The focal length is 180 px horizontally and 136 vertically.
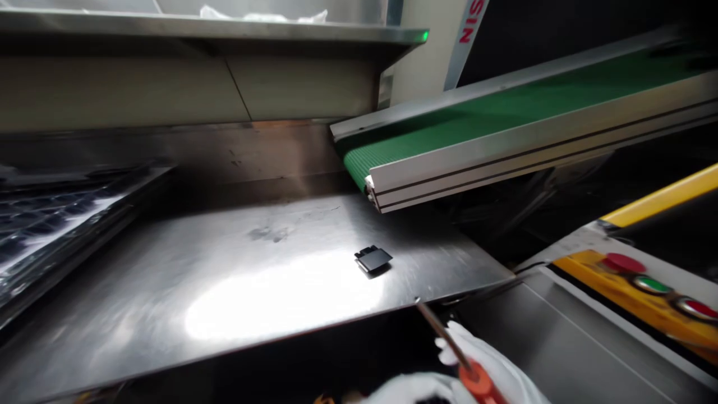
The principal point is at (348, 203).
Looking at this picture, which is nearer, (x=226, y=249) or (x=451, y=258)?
(x=451, y=258)

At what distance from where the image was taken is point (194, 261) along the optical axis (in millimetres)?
333

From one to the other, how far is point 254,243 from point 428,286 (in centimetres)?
34.0

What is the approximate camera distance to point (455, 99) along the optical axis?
494 mm

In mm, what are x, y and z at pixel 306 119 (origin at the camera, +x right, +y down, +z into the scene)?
(-127, -336, 538)

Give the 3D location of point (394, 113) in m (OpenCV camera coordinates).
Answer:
(0.132, -0.338, 0.505)

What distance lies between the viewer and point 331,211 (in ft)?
1.495

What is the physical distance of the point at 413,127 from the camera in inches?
16.89

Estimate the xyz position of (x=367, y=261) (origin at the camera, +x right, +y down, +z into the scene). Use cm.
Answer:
(3.1, 12.6, 29.2)

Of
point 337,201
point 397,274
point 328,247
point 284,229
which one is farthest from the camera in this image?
point 337,201

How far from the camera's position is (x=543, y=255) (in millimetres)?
408

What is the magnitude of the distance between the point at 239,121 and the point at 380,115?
0.405 meters

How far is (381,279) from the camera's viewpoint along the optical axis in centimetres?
29.1

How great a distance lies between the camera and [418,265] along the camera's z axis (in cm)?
31.2

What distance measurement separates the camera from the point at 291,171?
0.616 m

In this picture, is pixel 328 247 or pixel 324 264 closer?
pixel 324 264

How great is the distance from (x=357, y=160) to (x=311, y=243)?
9.66 inches

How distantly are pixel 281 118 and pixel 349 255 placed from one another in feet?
1.768

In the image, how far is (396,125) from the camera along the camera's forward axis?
45.8 cm

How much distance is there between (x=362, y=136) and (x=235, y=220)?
43.3 centimetres

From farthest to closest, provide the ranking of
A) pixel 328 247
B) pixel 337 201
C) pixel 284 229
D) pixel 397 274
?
1. pixel 337 201
2. pixel 284 229
3. pixel 328 247
4. pixel 397 274

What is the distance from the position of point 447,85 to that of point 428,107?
0.194 meters
